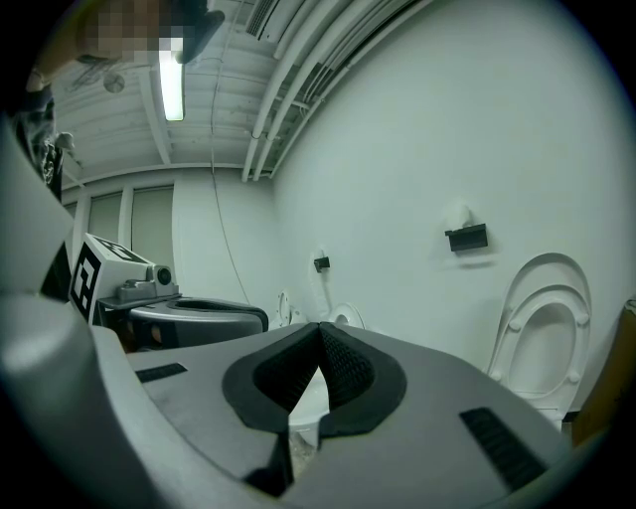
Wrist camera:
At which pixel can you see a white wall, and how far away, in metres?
x=417, y=128, 0.6 m
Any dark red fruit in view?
No.
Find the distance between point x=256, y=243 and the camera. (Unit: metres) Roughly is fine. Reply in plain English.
Looks like 2.1 m.
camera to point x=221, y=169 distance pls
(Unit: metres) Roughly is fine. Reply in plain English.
2.0 m.
